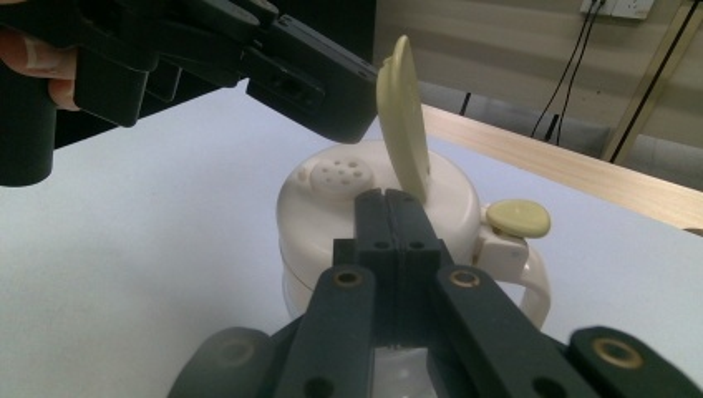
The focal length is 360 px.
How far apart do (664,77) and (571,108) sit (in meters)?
0.264

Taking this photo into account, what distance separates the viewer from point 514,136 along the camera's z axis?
0.426 metres

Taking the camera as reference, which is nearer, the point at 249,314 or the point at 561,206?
the point at 249,314

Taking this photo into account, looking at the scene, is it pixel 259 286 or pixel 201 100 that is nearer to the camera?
pixel 259 286

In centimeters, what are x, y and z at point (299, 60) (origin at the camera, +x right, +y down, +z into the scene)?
(-1.5, -4.1, 10.7)

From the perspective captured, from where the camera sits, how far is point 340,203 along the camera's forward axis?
0.390ft

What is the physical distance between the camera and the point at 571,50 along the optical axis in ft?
3.951

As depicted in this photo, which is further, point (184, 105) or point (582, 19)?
point (582, 19)

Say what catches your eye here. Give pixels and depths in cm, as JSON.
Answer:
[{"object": "round cream plastic flip cap", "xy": [403, 116], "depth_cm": 11.0}, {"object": "cream round button", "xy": [519, 218], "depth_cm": 12.7}]

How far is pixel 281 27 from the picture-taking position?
10.6 cm

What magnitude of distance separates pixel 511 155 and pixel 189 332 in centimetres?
35.2

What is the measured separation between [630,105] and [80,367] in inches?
59.12

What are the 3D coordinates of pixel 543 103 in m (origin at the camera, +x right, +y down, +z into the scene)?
(0.719, -0.355, 1.342)

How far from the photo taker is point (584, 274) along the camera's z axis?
24.1 cm

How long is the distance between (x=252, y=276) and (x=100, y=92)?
0.528 ft

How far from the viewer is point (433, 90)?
1816 mm

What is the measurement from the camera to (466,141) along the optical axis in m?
0.421

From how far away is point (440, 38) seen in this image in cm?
146.7
